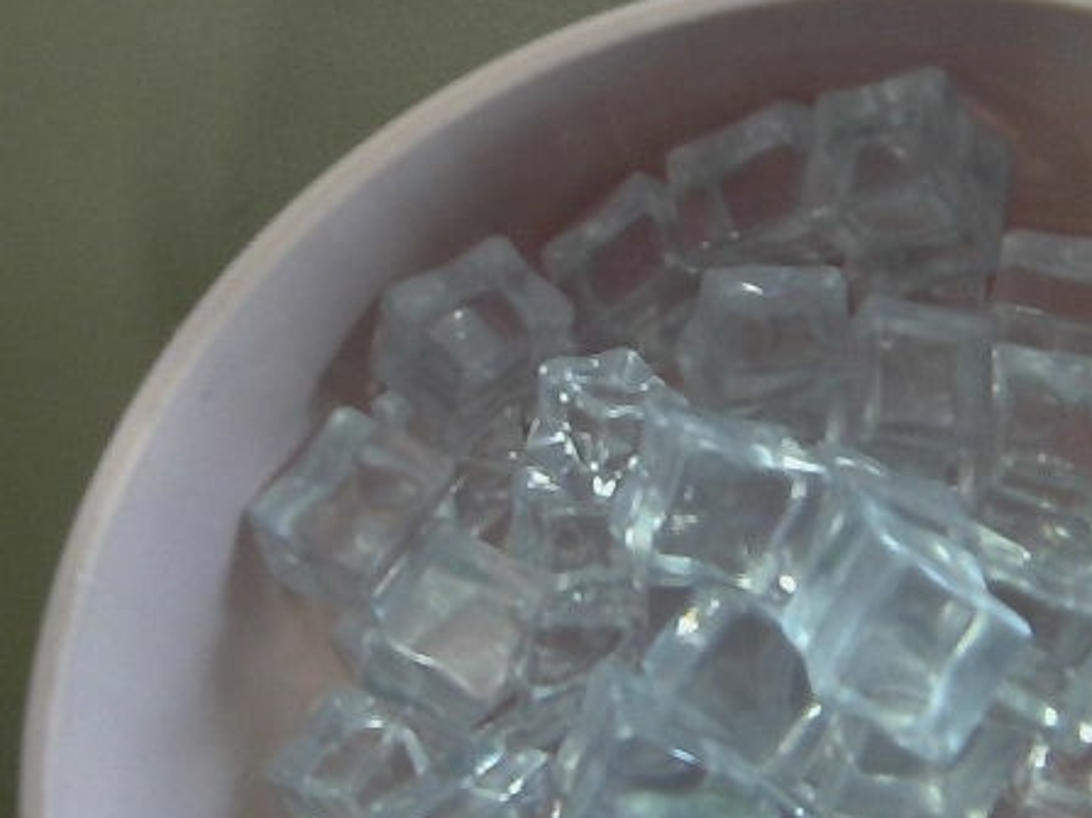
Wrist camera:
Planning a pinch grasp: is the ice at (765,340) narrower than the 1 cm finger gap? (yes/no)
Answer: no
